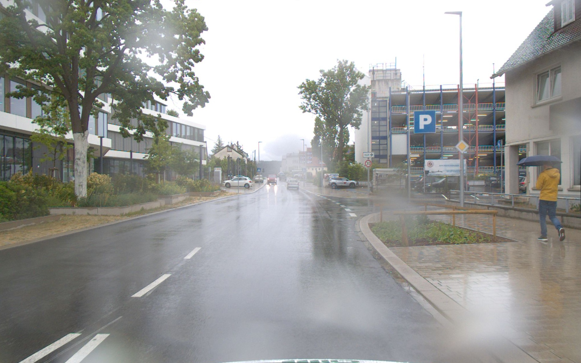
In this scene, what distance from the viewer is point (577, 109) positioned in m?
19.2

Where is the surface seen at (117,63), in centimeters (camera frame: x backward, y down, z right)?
(-2086, -467, -760)

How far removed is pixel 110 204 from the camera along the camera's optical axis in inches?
752

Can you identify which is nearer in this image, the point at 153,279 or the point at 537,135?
the point at 153,279

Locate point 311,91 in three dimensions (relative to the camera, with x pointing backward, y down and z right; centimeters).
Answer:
(-7348, -1248, 250)

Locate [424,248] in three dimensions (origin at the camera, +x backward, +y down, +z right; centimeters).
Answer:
(-1081, 147, 286)

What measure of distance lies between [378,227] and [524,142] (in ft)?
41.6

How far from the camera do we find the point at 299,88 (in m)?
75.0

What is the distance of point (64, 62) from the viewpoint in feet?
64.5

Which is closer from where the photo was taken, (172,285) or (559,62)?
(172,285)

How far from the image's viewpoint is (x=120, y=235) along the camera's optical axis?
750 inches

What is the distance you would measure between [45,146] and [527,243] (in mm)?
29157

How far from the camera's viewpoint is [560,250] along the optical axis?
9.71 meters

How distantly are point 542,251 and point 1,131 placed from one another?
42.6 m

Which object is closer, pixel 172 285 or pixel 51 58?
pixel 172 285

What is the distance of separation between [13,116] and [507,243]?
40.3 metres

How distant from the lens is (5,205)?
13.9 meters

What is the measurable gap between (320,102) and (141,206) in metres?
54.7

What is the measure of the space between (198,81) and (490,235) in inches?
647

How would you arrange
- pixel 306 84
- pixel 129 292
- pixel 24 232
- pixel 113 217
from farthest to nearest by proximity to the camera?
pixel 306 84
pixel 113 217
pixel 24 232
pixel 129 292

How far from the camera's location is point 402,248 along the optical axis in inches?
416

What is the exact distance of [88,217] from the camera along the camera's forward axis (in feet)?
59.3

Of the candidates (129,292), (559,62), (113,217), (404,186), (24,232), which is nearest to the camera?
(129,292)
